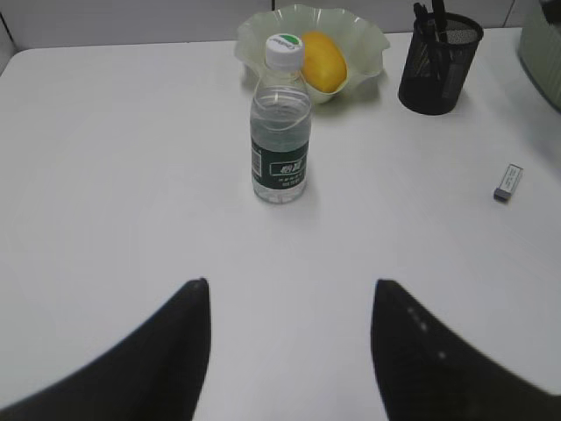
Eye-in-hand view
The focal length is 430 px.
Verify: TCP axis passes within 0.027 meters of the bottle.
yes
Would the hand remain short of the bottle following a 0.59 meters forward move along its axis?
no
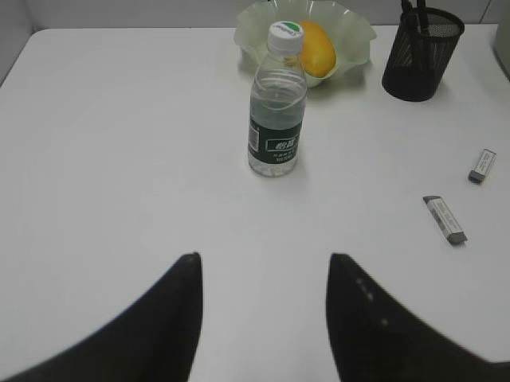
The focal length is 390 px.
Would the hand remain short of the bottle following a 0.5 meters forward move along its axis?
no
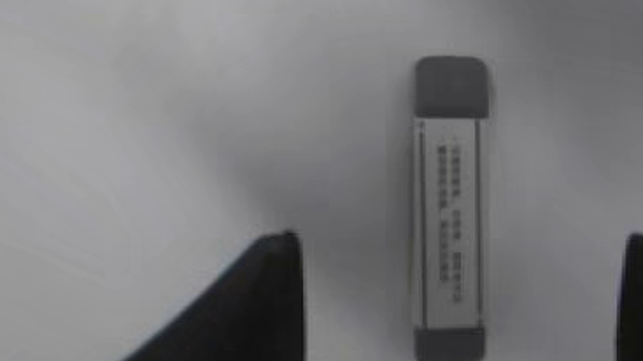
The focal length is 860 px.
Would the hand remain short of the eraser at pixel (451, 84) following a 0.056 meters forward move along its axis?
yes
